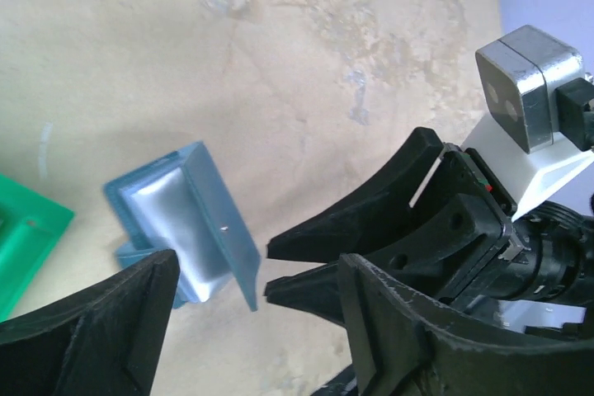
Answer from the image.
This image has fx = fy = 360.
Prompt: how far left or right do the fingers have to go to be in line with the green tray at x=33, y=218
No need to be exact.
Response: Estimate: 11 cm left.

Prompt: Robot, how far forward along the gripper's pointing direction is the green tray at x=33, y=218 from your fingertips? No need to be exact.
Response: About 3 cm.

